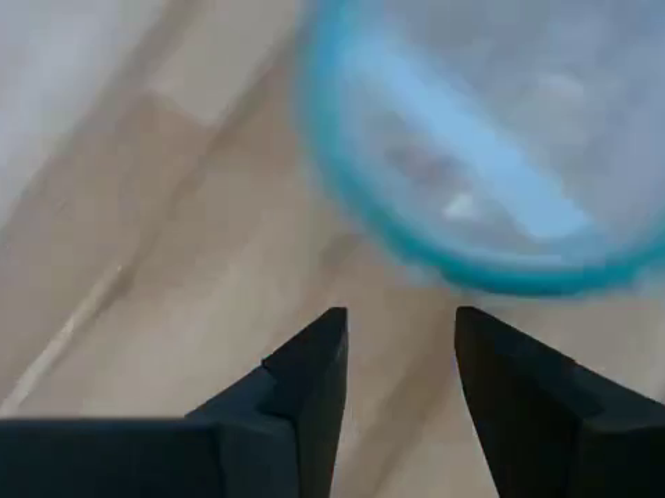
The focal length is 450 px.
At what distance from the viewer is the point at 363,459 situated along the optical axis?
0.20 meters

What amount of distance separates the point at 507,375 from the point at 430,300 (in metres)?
0.13

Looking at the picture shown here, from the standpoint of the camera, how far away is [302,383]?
0.221ft

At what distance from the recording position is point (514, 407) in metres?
0.07

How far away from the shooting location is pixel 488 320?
94 mm

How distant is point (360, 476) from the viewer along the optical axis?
0.19 metres

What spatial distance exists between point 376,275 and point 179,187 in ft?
0.36

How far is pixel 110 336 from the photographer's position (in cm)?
22.3

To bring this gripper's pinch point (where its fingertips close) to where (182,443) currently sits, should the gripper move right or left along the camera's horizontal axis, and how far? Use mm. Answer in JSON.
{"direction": "left", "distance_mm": 30}

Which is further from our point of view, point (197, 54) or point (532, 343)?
point (197, 54)

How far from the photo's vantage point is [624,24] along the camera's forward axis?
0.639 feet

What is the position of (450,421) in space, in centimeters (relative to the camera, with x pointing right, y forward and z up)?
(5.2, 19.3, -7.6)

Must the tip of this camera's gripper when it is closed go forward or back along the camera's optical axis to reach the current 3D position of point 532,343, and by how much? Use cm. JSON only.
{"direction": "back", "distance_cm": 2.7}

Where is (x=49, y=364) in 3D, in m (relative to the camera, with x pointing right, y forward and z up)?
(-0.136, 0.224, -0.056)

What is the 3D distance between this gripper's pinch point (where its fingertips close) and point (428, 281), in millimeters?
101

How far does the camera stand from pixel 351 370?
203 millimetres

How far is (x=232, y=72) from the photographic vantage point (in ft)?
0.76

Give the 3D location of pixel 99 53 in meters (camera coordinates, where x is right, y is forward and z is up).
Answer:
(-0.124, 0.247, 0.104)

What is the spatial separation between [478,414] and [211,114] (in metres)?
0.20

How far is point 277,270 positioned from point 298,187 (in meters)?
0.04

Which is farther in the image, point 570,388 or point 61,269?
point 61,269

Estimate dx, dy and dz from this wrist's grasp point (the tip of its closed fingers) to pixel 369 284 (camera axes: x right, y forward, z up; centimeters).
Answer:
(-0.1, 10.1, 0.3)

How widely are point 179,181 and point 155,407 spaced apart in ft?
0.36

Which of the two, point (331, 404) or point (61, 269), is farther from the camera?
point (61, 269)
